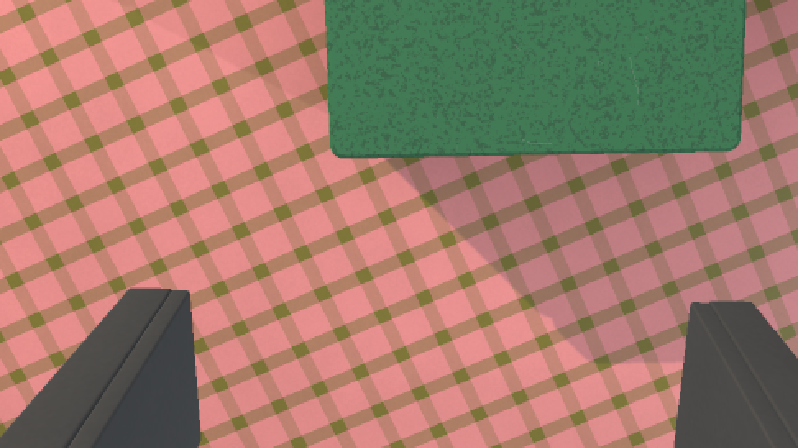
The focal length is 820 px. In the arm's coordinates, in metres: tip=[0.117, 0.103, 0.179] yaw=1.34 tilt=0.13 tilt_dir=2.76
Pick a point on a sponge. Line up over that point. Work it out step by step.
Sponge: at (536, 17)
Spot straight below the gripper: (433, 165)
Offset right in the picture ≈ 0.021 m
Offset up in the picture ≈ 0.041 m
Picture right, in the arm's axes = (cos(yaw), sin(yaw)) = (cos(1.34), sin(1.34)) = (0.229, 0.973)
Picture up, in the arm's axes = (-sin(yaw), cos(yaw)) = (-0.973, 0.229)
Move = offset right × picture right + offset up × picture up = 0.021 × (0.229, 0.973) + 0.041 × (-0.973, 0.229) = (-0.035, 0.030) m
Goal = tip + move = (0.117, 0.103) + (-0.035, 0.030) = (0.082, 0.133) m
Distance to move = √((-0.035)² + 0.030²) = 0.046 m
Lined up before the move (within 0.02 m)? 0.046 ≥ 0.02, so no
